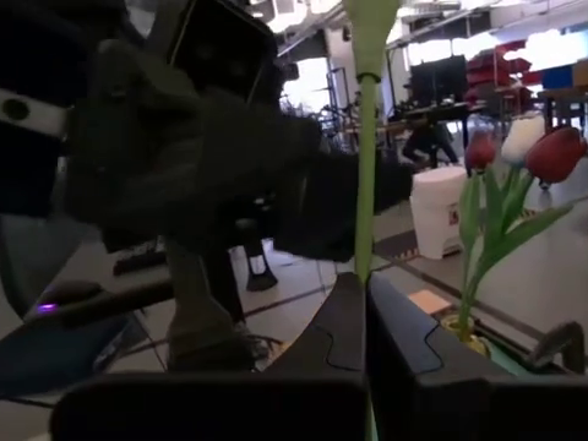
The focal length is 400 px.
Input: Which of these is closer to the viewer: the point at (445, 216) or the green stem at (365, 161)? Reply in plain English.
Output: It's the green stem at (365, 161).
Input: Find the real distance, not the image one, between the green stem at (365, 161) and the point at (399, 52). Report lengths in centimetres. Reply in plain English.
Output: Looks like 549.8 centimeters.
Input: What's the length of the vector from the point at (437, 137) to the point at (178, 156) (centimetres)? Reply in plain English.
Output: Approximately 494.9 centimeters.
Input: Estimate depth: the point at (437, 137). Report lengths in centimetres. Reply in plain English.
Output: About 464.2 centimeters from the camera.
